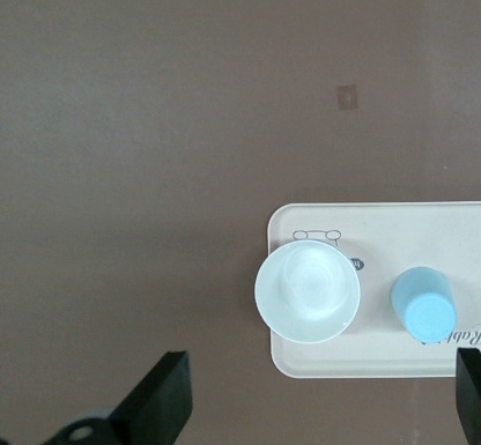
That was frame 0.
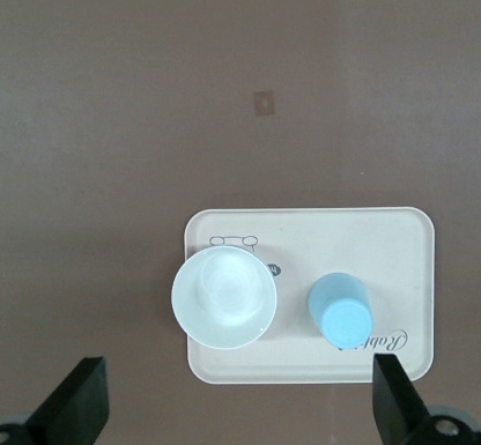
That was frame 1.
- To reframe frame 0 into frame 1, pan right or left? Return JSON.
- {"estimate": "right"}
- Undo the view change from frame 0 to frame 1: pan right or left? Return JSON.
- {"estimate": "left"}
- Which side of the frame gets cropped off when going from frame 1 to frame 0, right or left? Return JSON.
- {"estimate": "right"}
